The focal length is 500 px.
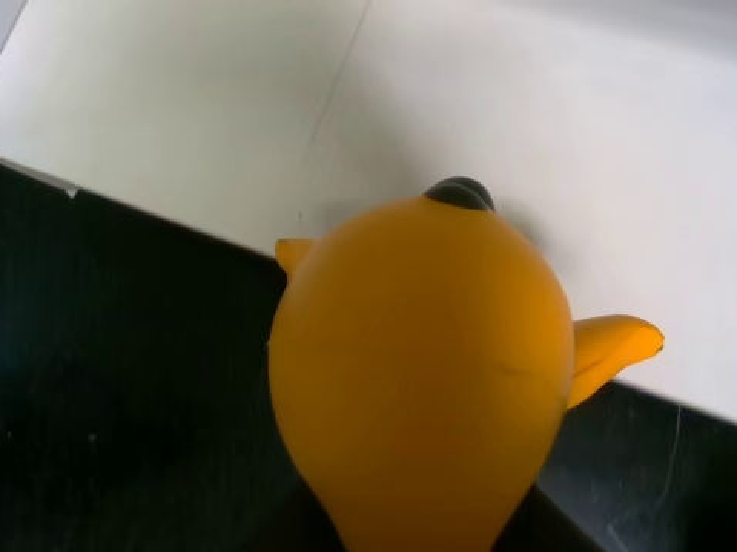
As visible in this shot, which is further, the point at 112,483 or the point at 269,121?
the point at 112,483

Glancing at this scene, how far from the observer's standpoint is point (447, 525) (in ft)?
0.214

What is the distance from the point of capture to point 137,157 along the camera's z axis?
22.6 centimetres

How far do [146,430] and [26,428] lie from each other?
0.254 ft

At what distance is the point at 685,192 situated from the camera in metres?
0.188

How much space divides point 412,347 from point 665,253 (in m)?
0.156

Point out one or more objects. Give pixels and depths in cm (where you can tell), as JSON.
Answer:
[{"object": "white shelf floor", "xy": [702, 200], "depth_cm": 18.7}, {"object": "orange toy", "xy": [418, 382]}]

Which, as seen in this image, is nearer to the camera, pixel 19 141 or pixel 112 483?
pixel 19 141

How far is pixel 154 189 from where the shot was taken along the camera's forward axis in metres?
0.222

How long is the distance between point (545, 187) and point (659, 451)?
0.541 ft

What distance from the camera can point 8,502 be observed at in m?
0.298

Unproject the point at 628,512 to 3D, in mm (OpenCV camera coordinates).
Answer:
(136, 123, 252)

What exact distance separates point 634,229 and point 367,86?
0.124 m

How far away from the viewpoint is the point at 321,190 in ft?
0.688

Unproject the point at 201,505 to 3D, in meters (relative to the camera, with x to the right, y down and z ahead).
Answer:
(-0.093, 0.129, 0.281)

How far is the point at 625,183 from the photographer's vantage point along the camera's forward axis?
0.192m

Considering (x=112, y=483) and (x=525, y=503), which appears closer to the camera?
(x=525, y=503)

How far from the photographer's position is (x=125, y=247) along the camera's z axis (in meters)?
0.322
